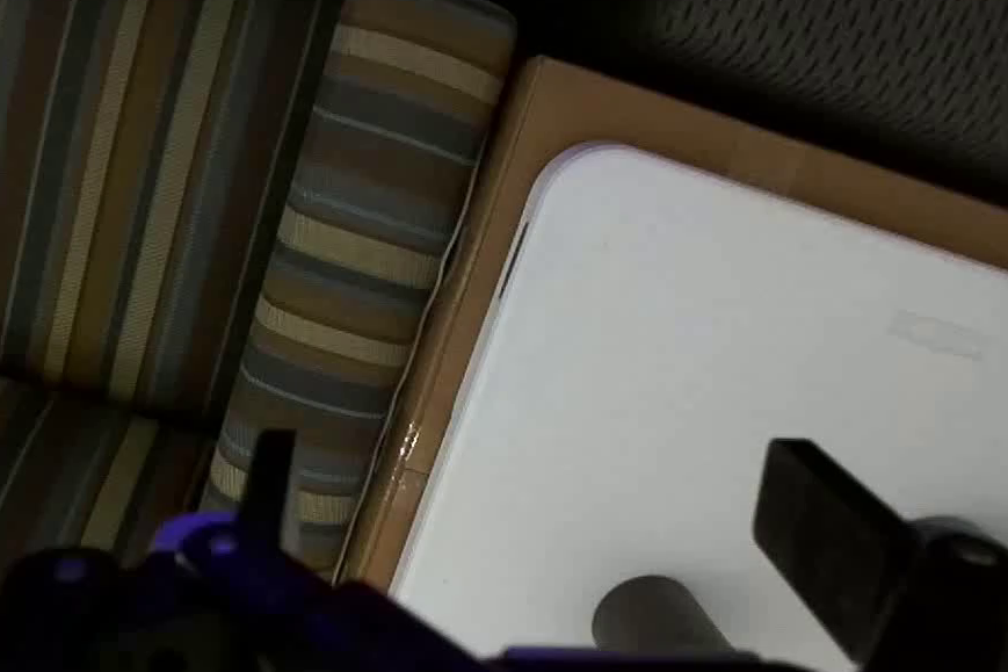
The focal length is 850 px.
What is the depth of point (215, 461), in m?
0.706
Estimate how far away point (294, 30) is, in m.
0.777
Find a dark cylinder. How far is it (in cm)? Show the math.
Position in the image: (653, 622)
Opposite edges: (594, 615), (706, 615)
Apparent size = 706 - 594 = 112 px
Real size ≈ 8.2 cm
Distance = focal length * real size / apparent size = 850 * 8.2 / 112 = 62.2 cm
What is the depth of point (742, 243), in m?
0.580
